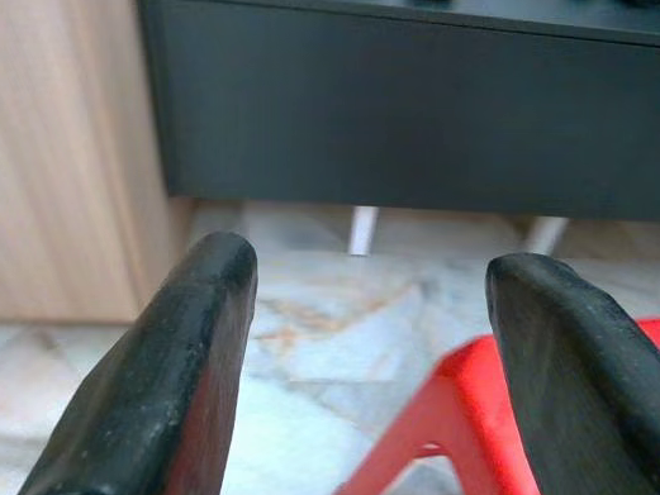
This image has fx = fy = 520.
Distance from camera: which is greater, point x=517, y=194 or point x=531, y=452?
point x=517, y=194
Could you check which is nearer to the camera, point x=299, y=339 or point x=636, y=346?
point x=636, y=346
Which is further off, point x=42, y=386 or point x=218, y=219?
point x=218, y=219
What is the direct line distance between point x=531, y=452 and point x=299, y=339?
approximately 35.5 inches
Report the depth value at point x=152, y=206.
approximately 31.7 inches
